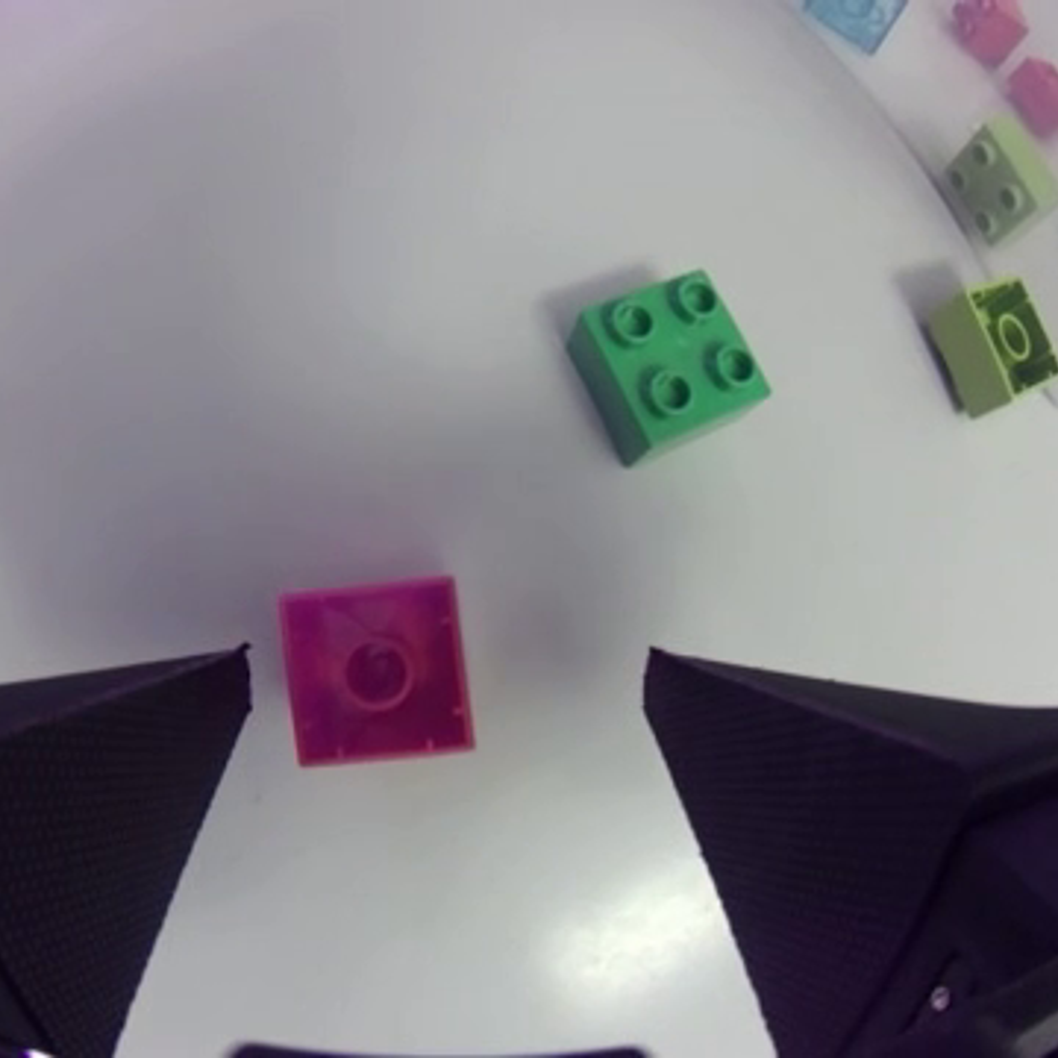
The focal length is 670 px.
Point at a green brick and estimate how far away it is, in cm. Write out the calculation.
Position in the image: (662, 354)
Edge pixels: (631, 291), (700, 434)
Span in the image = sqrt((700 - 631)^2 + (434 - 291)^2) = 159 px
Actual span ≈ 3.2 cm
Depth = focal length * actual span / span in the image = 670 * 3.2 / 159 = 13.5 cm
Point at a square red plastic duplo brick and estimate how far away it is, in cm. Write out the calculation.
Position in the image: (374, 636)
Edge pixels: (365, 585), (385, 757)
Span in the image = sqrt((385 - 365)^2 + (757 - 585)^2) = 173 px
Actual span ≈ 3.2 cm
Depth = focal length * actual span / span in the image = 670 * 3.2 / 173 = 12.4 cm
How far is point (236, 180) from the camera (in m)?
0.157
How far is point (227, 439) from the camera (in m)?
0.144
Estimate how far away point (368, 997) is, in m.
0.120
